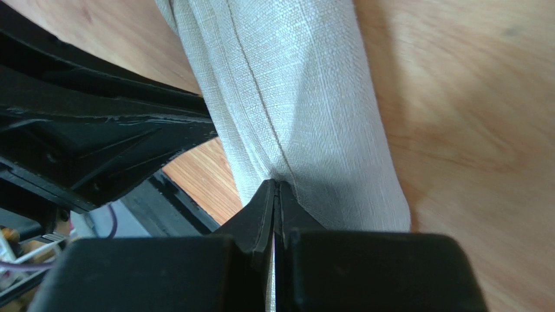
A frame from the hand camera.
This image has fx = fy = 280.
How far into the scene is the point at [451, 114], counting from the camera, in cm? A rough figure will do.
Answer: 9
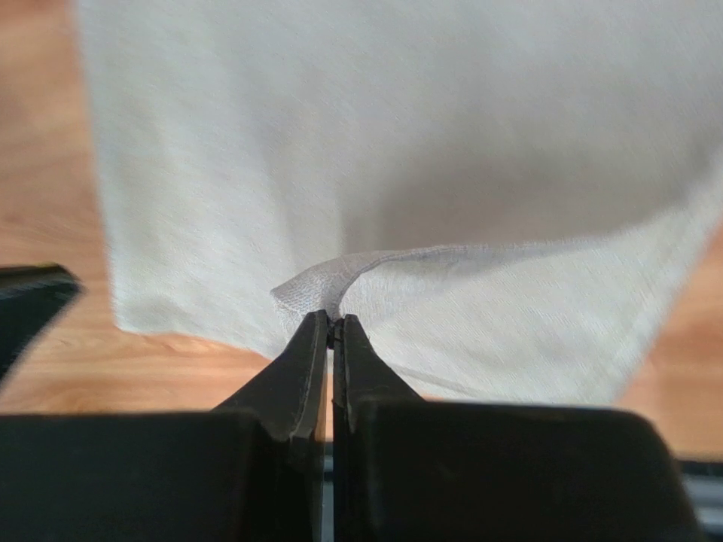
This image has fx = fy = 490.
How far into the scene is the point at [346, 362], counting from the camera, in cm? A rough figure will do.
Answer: 10
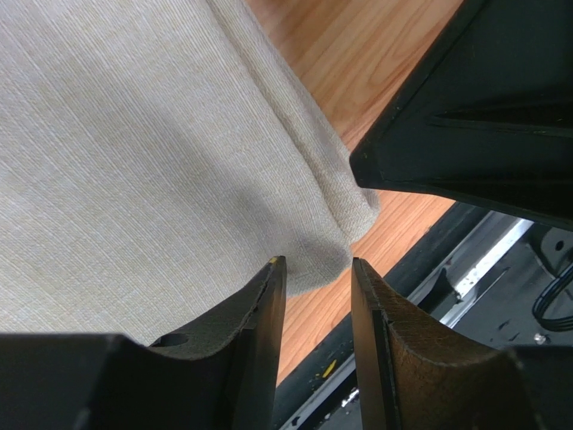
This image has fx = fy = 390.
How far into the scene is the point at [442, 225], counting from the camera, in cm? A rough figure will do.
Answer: 20
